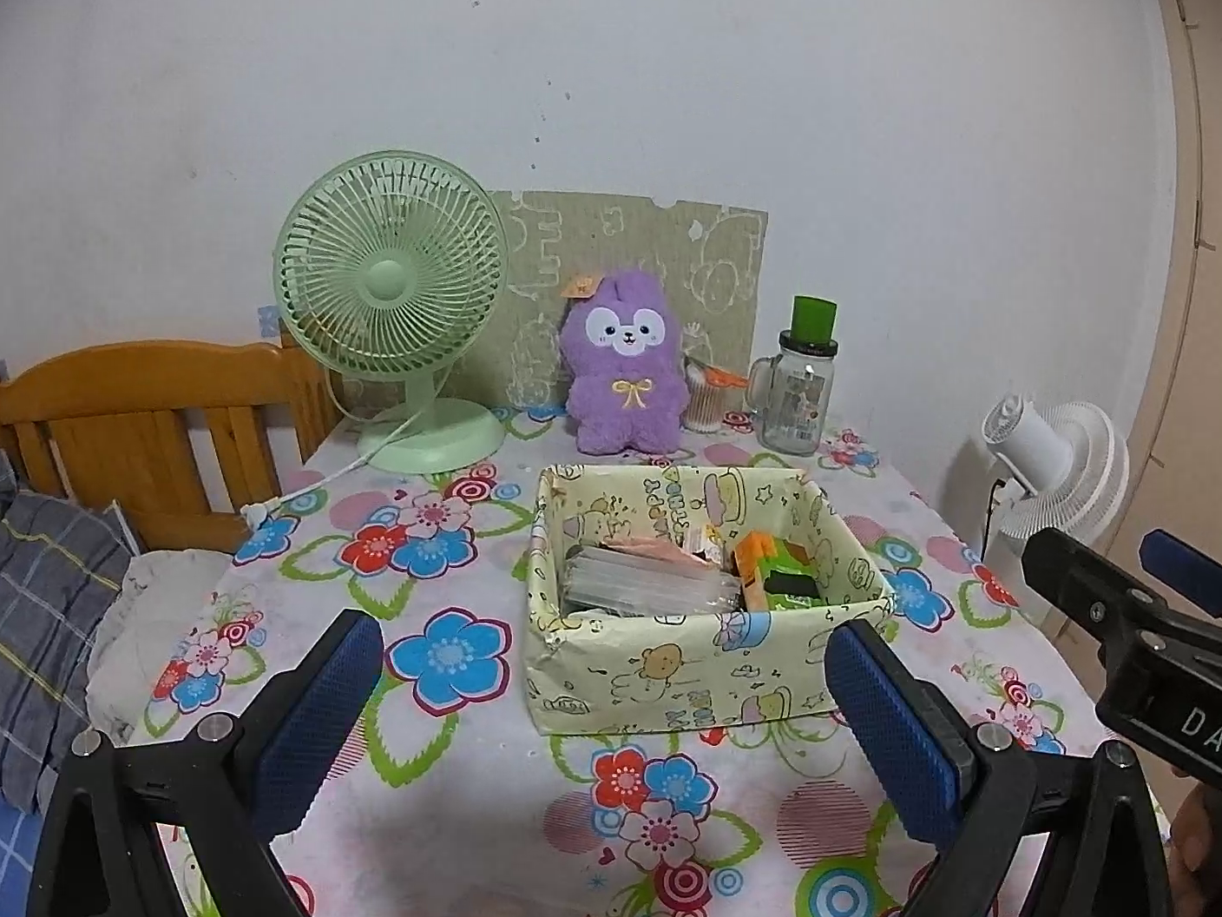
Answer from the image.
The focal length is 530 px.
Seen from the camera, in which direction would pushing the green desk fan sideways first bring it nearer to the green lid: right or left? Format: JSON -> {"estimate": "right"}
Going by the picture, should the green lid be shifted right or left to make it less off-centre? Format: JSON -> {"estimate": "left"}
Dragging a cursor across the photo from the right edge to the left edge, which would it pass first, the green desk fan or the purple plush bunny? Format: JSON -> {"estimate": "the purple plush bunny"}
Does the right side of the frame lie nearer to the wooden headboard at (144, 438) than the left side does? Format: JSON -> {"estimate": "no"}
